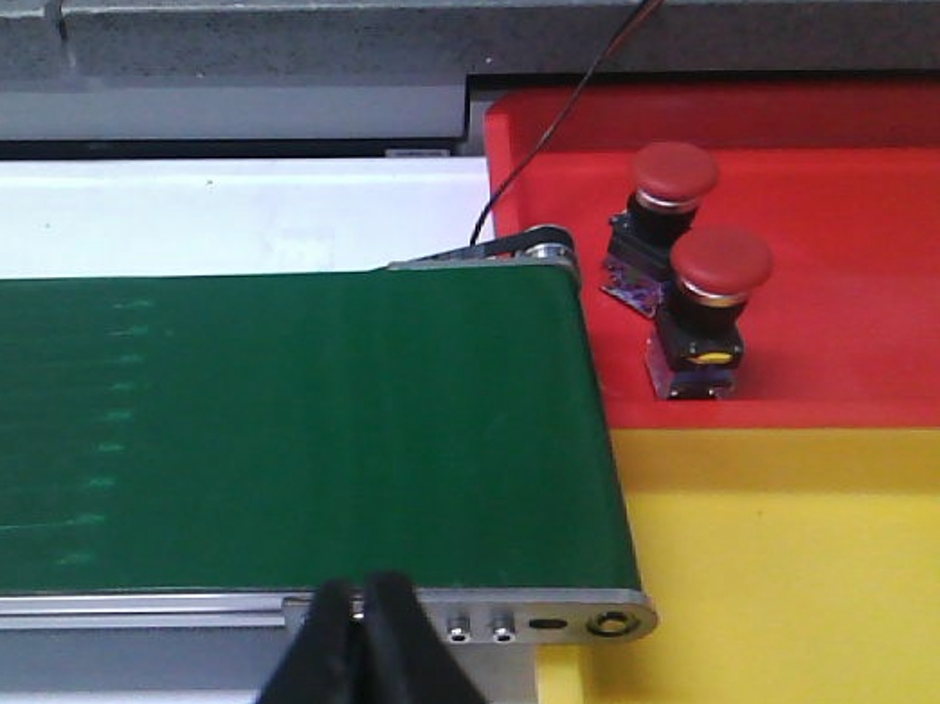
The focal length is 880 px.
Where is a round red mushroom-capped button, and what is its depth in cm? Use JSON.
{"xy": [674, 171], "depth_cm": 39.2}
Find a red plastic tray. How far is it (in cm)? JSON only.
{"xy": [829, 164], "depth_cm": 51.4}
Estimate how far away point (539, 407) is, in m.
0.318
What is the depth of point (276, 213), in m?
0.512
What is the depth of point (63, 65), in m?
0.500
